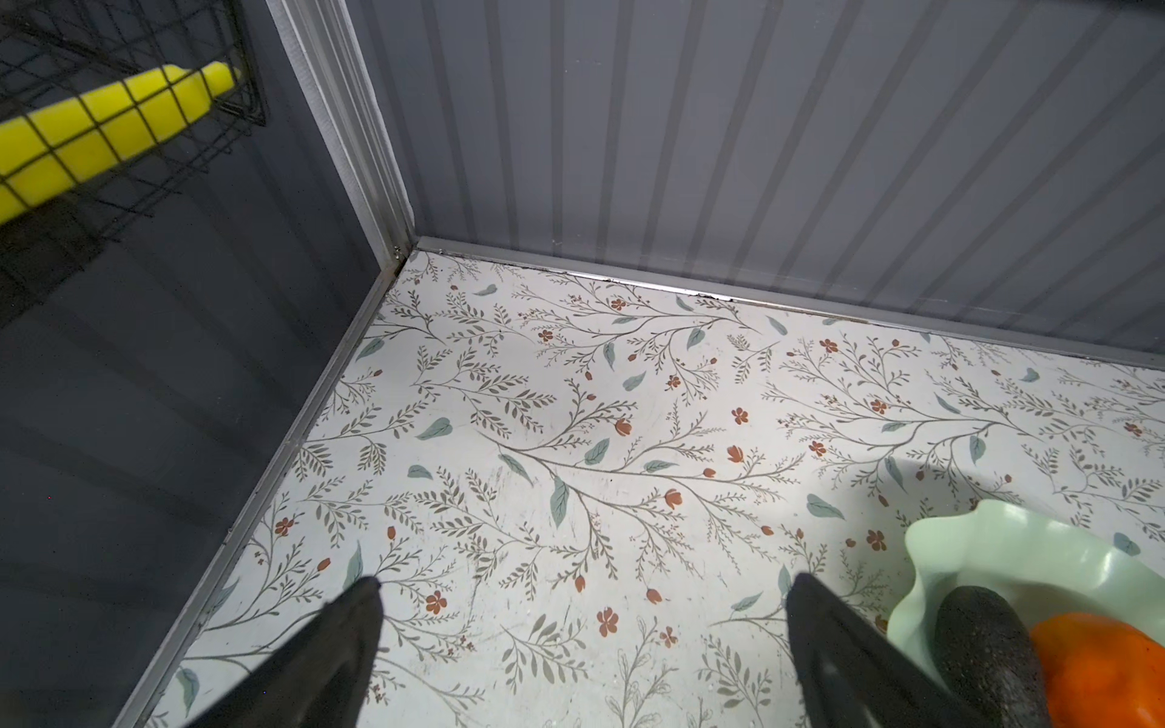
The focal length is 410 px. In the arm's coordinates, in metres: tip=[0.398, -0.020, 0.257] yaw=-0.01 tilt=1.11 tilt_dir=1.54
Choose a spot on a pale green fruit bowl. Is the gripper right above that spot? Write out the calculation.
Pale green fruit bowl: at (1050, 567)
Where the gripper would land: (566, 662)
Error right in the image ≈ 0.356 m
Error up in the image ≈ 0.050 m
Image right, in the arm's axes = (cos(yaw), sin(yaw)) = (cos(-0.01), sin(-0.01)) = (1.000, -0.010)
Image up, in the arm's axes = (-sin(yaw), cos(yaw)) = (0.010, 1.000)
Move = error right * image right + error up * image up = 0.356 * (1.000, -0.010) + 0.050 * (0.010, 1.000) = (0.356, 0.046) m
New position = tip + move = (0.398, -0.020) + (0.356, 0.046) = (0.754, 0.026) m
Length of the move = sqrt(0.356^2 + 0.046^2) = 0.359 m
Lined up (within 0.02 m)? 0.359 >= 0.02, so no
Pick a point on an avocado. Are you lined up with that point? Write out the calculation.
Avocado: at (985, 650)
Where the gripper would land: (566, 662)
Error right in the image ≈ 0.270 m
Error up in the image ≈ 0.002 m
Image right, in the arm's axes = (cos(yaw), sin(yaw)) = (cos(-0.01), sin(-0.01)) = (1.000, -0.010)
Image up, in the arm's axes = (-sin(yaw), cos(yaw)) = (0.010, 1.000)
Move = error right * image right + error up * image up = 0.270 * (1.000, -0.010) + 0.002 * (0.010, 1.000) = (0.270, -0.001) m
New position = tip + move = (0.398, -0.020) + (0.270, -0.001) = (0.668, -0.021) m
Length of the move = sqrt(0.270^2 + (-0.001)^2) = 0.270 m
Lined up (within 0.02 m)? 0.270 >= 0.02, so no
